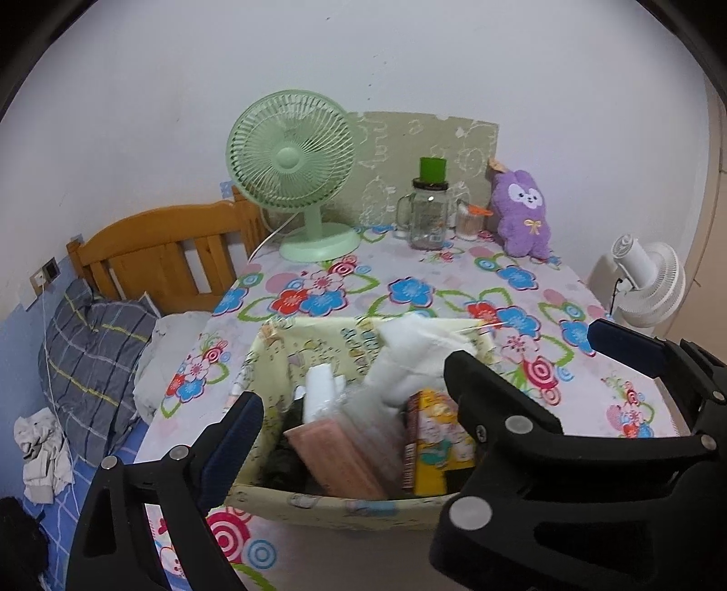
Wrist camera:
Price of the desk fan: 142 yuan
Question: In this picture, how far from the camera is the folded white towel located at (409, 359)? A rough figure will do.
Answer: Around 21 cm.

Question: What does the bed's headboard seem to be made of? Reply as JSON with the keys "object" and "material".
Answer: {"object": "headboard", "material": "wood"}

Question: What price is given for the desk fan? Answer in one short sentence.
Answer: The desk fan's price is given as 142 yuan.

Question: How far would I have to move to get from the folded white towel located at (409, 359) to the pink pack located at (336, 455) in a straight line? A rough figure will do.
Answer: Around 9 cm.

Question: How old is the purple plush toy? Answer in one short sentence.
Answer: The photo can't show how old the plush toy is.

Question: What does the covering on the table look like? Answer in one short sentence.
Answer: It is a pale covering printed with colourful flowers and circles.

